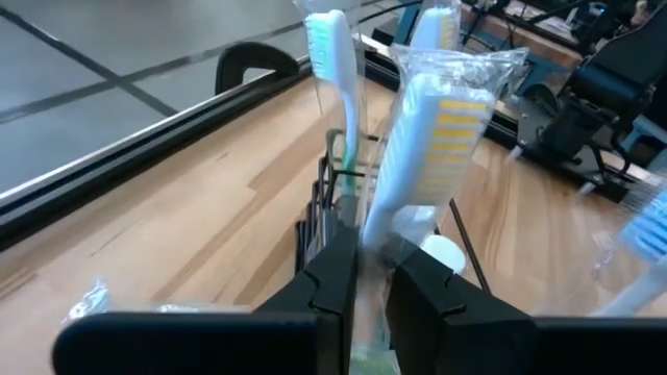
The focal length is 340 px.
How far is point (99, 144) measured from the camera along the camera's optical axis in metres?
1.366

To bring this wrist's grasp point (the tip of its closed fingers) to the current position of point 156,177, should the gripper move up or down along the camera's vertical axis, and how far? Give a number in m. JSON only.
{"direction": "up", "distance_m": 0.030}

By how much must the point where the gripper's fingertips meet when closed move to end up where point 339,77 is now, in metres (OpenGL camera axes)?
(-0.009, 0.066, -0.030)

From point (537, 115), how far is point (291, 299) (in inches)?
24.91

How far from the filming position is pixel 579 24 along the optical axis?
1.438 meters

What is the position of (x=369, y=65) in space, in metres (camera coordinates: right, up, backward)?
(0.054, 0.200, -0.536)

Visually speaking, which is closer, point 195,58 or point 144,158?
point 144,158

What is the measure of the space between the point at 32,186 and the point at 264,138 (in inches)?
7.60

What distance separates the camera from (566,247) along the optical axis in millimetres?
368

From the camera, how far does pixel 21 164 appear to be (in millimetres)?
1207

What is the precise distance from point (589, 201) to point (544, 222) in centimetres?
12.5

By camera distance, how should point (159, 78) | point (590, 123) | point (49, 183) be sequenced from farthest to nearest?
point (159, 78) → point (590, 123) → point (49, 183)

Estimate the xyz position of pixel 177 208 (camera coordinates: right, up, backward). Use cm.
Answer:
(-12.4, -1.4, -26.3)

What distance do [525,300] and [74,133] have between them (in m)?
1.675

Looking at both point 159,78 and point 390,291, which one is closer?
point 390,291

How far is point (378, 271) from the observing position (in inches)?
3.41

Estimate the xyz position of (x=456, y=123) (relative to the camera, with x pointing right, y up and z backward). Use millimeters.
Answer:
(25, 14, -69)

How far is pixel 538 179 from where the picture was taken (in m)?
0.462

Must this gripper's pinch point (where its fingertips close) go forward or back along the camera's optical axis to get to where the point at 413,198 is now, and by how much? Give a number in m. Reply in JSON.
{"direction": "back", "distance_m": 0.032}

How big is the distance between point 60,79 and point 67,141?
474 mm

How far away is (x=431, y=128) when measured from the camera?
0.224 feet

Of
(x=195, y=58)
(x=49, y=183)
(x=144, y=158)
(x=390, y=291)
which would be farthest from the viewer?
(x=195, y=58)

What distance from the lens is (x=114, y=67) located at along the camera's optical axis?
177.8 centimetres

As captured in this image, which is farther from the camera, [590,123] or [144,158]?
[590,123]

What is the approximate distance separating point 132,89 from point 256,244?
1803 mm

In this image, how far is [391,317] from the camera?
8.8 cm

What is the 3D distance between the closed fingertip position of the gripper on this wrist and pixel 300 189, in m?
0.214
